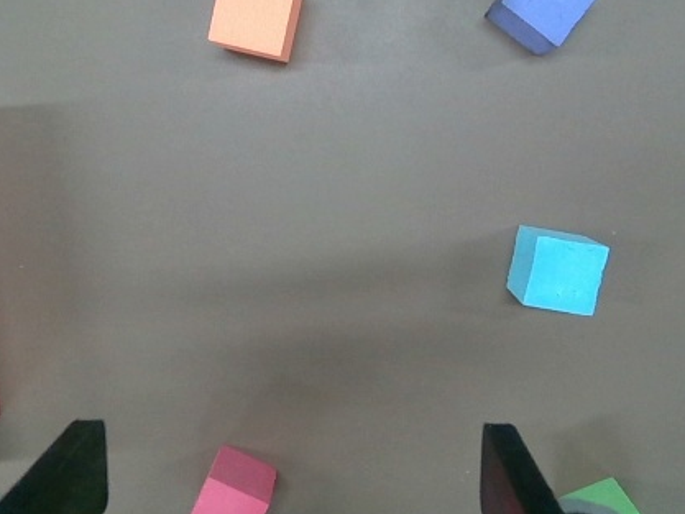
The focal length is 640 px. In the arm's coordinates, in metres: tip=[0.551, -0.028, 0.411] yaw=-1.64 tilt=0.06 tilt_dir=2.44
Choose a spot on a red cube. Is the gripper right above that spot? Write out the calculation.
Red cube: pixel (230, 501)
Where the gripper would land: (341, 204)
Offset right in the image ~ -0.097 m
Offset up in the image ~ -0.246 m
Image right, in the arm's axes = (cos(yaw), sin(yaw)) = (cos(-1.64), sin(-1.64)) = (-0.069, -0.998)
Image up, in the arm's axes = (-sin(yaw), cos(yaw)) = (0.998, -0.069)
Move = offset right * image right + offset up * image up = -0.097 * (-0.069, -0.998) + (-0.246) * (0.998, -0.069) = (-0.239, 0.114) m
Target = tip + move = (0.551, -0.028) + (-0.239, 0.114) = (0.312, 0.086) m
Length of the move = sqrt((-0.239)**2 + 0.114**2) = 0.265 m
Lined up (within 0.02 m)? 0.265 >= 0.02, so no
